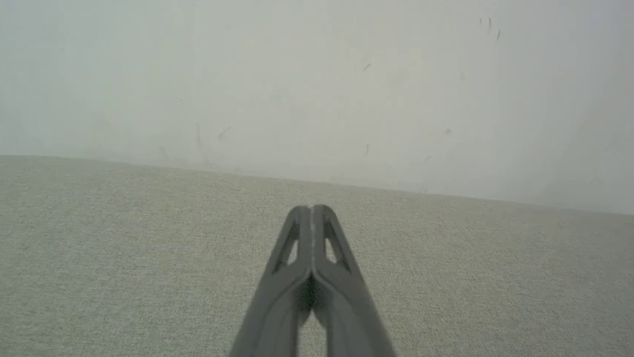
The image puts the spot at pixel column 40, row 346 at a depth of 8.4in.
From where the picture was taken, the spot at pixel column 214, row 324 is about 9.4in away.
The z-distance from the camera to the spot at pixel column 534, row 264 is 13.5in.
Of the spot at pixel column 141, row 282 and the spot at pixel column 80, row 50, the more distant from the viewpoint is the spot at pixel column 80, row 50.
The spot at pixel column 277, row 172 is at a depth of 24.2in.
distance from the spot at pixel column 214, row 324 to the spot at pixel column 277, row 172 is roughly 15.3in
